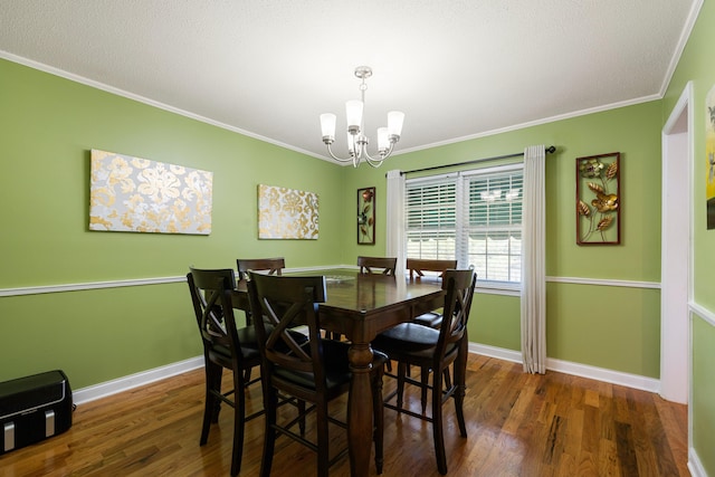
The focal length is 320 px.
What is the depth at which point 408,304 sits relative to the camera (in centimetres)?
164

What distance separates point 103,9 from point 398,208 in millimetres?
3042

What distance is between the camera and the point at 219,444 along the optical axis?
1.87 meters

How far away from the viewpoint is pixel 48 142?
7.26 feet

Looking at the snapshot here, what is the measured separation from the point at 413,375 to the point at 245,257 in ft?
6.77

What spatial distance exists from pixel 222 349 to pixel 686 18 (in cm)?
310

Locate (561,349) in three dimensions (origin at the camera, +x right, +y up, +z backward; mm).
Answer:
(1888, -1024, -2963)

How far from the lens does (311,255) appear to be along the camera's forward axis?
13.7 ft

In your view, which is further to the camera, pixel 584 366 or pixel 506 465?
pixel 584 366

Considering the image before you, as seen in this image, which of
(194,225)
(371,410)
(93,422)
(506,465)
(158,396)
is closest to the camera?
(371,410)

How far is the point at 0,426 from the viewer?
175 centimetres

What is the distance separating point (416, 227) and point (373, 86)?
6.47ft

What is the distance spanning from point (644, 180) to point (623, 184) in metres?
0.13

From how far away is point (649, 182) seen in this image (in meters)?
2.59

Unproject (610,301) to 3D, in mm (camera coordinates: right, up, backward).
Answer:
(2178, -539, -2754)

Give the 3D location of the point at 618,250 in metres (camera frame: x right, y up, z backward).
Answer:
(2.22, -0.10, -2.72)

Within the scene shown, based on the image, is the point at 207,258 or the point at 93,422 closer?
the point at 93,422

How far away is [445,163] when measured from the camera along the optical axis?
3713mm

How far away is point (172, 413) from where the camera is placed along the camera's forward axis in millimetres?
2199

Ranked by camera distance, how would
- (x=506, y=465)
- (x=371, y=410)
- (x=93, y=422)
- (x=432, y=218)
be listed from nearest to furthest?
(x=371, y=410), (x=506, y=465), (x=93, y=422), (x=432, y=218)

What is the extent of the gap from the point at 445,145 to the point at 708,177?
8.05 ft

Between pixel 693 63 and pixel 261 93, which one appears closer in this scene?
pixel 693 63

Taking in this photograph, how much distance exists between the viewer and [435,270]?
2.68 metres
